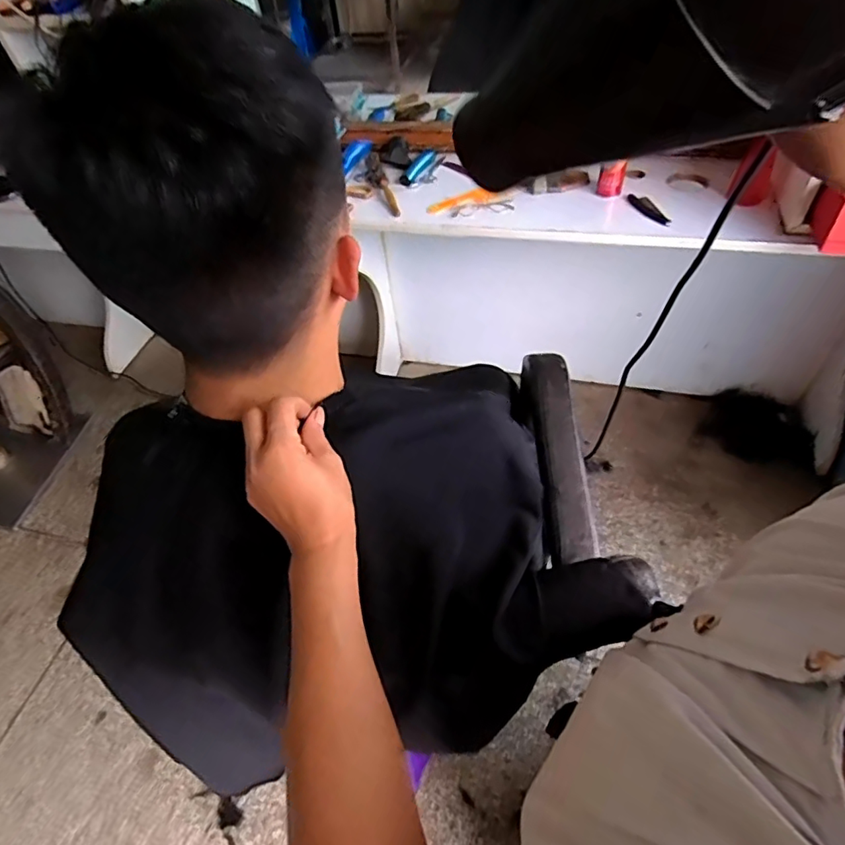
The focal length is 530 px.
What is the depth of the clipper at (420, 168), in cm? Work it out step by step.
Edges: (434, 150), (404, 186)
Real size ≈ 12.2 cm
Size in the image = √((434 − 404)² + (186 − 150)²) = 47 px
Distance from the camera = focal length × real size ÷ size in the image = 530 × 12.2 ÷ 47 = 137.6 cm
